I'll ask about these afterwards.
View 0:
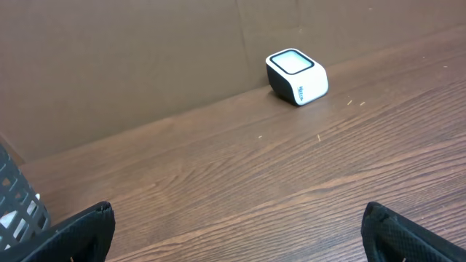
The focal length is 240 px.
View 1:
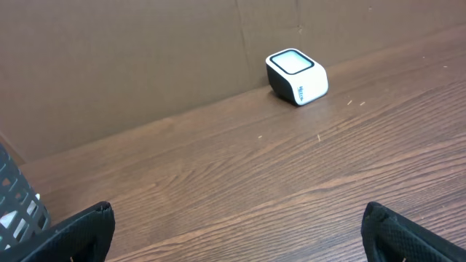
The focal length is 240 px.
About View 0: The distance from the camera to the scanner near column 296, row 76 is 0.48 m.
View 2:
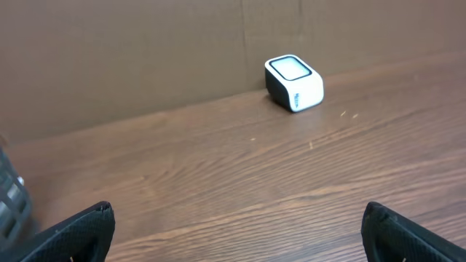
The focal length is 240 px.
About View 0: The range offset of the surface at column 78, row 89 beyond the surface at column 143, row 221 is 0.23 m.
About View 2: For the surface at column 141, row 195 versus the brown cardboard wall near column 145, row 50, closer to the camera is the surface at column 141, row 195.
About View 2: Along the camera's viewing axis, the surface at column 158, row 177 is 0.39 m out.
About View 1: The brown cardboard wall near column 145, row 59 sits 0.56 m from the camera.
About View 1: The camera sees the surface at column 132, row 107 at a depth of 0.61 m.
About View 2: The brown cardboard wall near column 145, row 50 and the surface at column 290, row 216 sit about 0.48 m from each other.
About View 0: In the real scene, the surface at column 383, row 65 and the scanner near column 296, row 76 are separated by 0.26 m, point to point.
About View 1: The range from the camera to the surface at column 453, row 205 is 0.25 m.
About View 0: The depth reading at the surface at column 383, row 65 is 0.57 m.
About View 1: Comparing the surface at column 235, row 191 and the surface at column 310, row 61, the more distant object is the surface at column 310, row 61.
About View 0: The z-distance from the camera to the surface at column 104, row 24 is 0.51 m.
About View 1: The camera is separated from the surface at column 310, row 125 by 0.43 m.
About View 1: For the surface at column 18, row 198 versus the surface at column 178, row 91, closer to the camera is the surface at column 18, row 198.
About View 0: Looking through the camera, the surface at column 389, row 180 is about 0.29 m away.
